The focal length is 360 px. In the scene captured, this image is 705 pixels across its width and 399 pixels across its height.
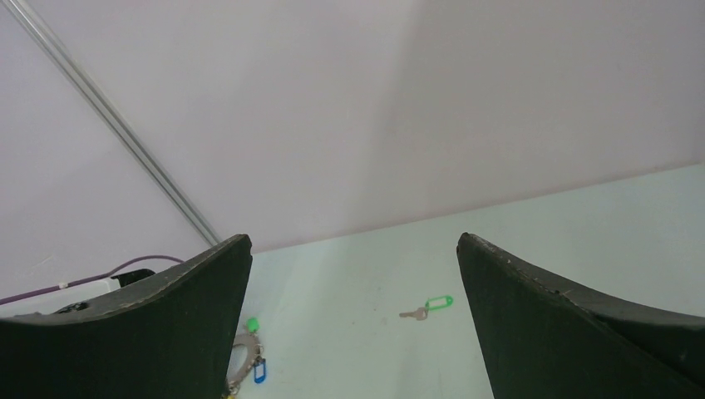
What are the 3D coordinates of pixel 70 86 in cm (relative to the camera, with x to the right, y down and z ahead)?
(-66.4, -26.6, 82.2)

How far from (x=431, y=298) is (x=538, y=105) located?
15.13 inches

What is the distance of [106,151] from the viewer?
86.6 cm

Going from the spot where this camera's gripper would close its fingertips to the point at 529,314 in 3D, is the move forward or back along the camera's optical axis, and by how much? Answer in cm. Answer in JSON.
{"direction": "back", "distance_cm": 5.9}

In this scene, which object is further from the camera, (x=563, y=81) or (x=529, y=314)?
(x=563, y=81)

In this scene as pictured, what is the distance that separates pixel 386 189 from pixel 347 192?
0.09 meters

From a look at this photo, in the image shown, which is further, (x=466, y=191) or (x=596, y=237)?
(x=466, y=191)

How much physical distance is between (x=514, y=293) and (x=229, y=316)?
0.302 feet

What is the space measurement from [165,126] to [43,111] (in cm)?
23.6

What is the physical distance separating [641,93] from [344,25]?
50.0 centimetres

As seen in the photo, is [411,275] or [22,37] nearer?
[411,275]

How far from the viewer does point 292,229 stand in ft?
3.17

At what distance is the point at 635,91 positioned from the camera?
56.9 cm

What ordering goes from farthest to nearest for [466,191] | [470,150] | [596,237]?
1. [466,191]
2. [470,150]
3. [596,237]

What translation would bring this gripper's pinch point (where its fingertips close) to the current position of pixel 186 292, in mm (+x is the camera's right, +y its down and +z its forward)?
(-44, 7, -57)

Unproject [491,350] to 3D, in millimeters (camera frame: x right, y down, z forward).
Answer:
(44, 48, 115)

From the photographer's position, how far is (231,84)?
2.461 feet

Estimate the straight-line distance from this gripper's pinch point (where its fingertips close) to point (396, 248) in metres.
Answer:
0.65

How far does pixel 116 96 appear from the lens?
33.41 inches

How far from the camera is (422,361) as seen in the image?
541 mm

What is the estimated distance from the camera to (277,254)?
0.99 m

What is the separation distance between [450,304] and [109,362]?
591 millimetres

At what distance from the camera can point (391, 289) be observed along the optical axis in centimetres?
69.1

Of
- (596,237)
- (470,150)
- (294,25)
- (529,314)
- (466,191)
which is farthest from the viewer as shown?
(466,191)

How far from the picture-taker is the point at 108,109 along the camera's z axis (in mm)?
862

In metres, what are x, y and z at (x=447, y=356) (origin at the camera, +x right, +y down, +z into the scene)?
(0.137, 0.231, 0.529)

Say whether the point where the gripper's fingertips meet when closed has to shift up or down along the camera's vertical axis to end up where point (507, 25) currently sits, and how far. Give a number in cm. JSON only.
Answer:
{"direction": "up", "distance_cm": 29.5}
